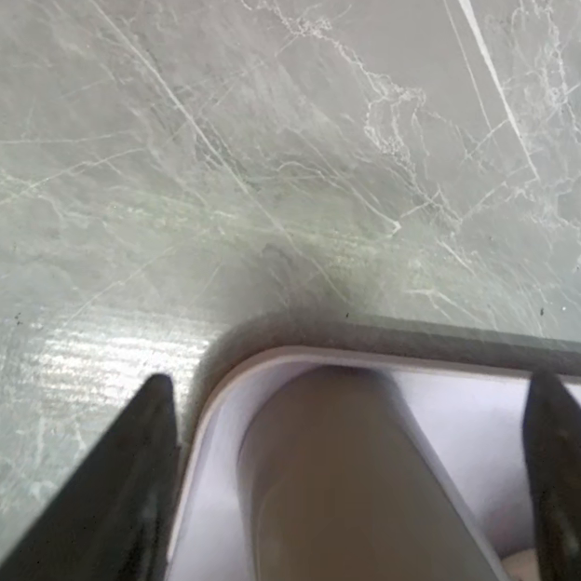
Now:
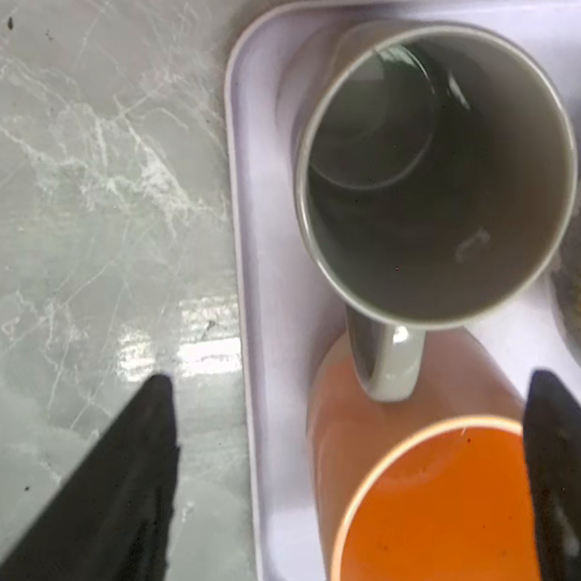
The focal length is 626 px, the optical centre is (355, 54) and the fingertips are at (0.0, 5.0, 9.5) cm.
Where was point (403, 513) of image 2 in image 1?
out of view
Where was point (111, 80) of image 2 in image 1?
[73, 379]
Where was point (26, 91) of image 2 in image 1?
out of view
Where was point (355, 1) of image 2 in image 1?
[358, 363]
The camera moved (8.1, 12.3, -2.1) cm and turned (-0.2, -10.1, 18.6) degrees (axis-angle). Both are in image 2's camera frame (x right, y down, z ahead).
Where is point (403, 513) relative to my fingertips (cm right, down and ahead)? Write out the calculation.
Match in image 1: out of view, so can't triangulate
Depth ≈ 27.3 cm
Right of the camera ≈ 2.1 cm
Down from the camera ≈ 18.8 cm
From the fingertips = (right, down, depth) - fingertips = (2.1, 18.8, 27.3) - (0.0, 5.0, 9.5) = (2.1, 13.8, 17.8) cm
Between the fingers? no
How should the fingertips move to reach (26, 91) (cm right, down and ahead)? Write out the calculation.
Match in image 1: out of view, so can't triangulate
Depth ≈ 26.1 cm
Right of the camera = (x - centre x) * depth / focal length = (26 - 355) * 26.1 / 626 = -13.7 cm
Down from the camera = (y - centre y) * depth / focal length = (91 - 54) * 26.1 / 626 = 1.5 cm
From the fingertips = (right, down, depth) - fingertips = (-13.7, 1.5, 26.1) - (0.0, 5.0, 9.5) = (-13.7, -3.5, 16.6) cm
Between the fingers? no
